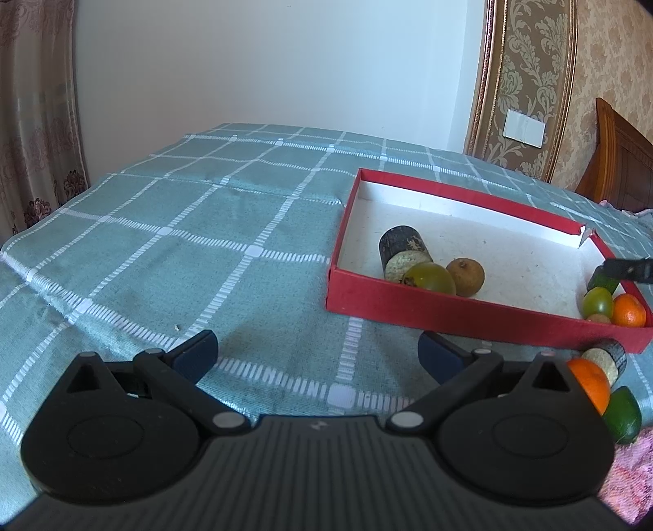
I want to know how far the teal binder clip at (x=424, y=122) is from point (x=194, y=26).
I can't answer that: there isn't a teal binder clip in the photo.
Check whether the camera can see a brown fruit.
yes
